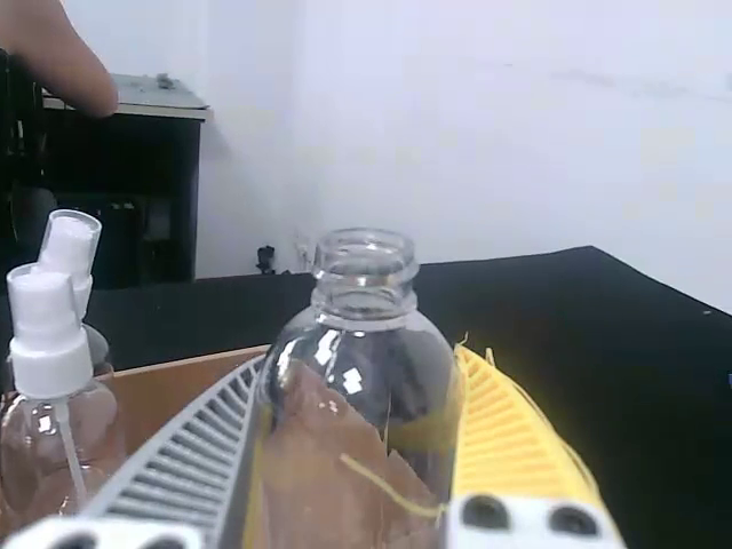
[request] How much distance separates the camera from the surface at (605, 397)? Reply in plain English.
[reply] Approximately 42.3 cm.
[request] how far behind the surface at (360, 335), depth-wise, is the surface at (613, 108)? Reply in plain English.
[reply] The gap is 62.5 cm.
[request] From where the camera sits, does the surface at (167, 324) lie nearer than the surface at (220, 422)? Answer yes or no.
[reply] No.
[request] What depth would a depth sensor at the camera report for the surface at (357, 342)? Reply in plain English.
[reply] Depth: 10.2 cm.
